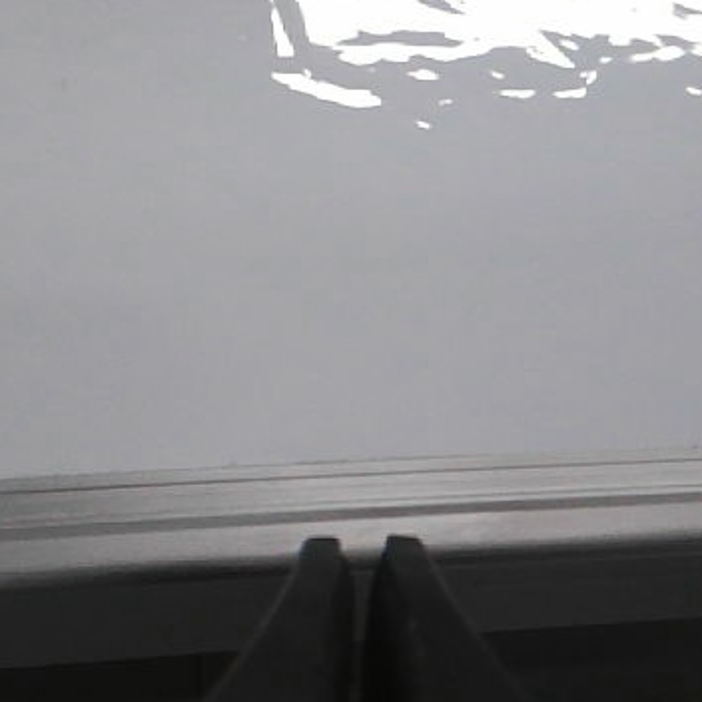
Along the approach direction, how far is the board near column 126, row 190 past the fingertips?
97 mm
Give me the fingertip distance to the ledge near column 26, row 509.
88 mm
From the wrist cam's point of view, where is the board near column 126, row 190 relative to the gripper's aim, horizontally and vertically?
left 46 mm, up 29 mm
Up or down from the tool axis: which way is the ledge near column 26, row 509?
down
